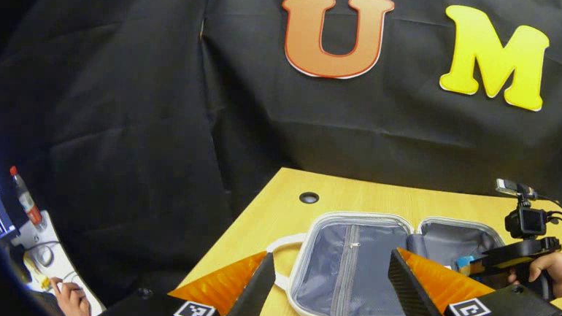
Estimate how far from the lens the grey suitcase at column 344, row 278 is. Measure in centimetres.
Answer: 29.9 cm
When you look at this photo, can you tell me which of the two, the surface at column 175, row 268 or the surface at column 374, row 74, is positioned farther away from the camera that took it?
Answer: the surface at column 175, row 268
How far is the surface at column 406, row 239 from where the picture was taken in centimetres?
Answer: 35.7 cm
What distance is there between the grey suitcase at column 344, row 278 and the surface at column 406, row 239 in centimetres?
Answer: 15.4 cm
